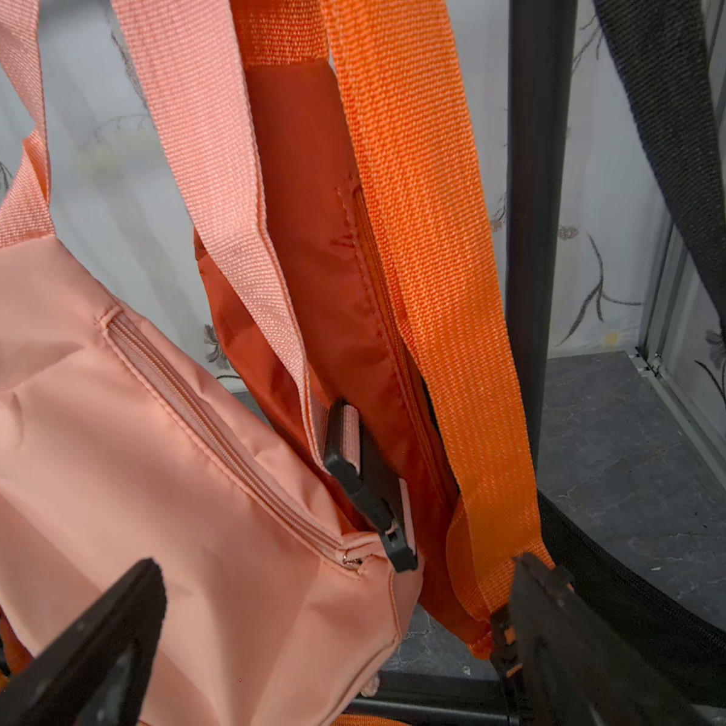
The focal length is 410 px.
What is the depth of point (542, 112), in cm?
14.5
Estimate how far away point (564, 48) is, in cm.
13.5
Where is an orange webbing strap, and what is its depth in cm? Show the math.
Location: (417, 252)
Edge pixels: (394, 310), (498, 286)
Apparent size = √((498 - 394)² + (310 - 286)²) = 107 px
True size ≈ 3.3 cm
Depth = focal length · true size / apparent size = 410 · 3.3 / 107 = 12.6 cm
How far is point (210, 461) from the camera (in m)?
0.20
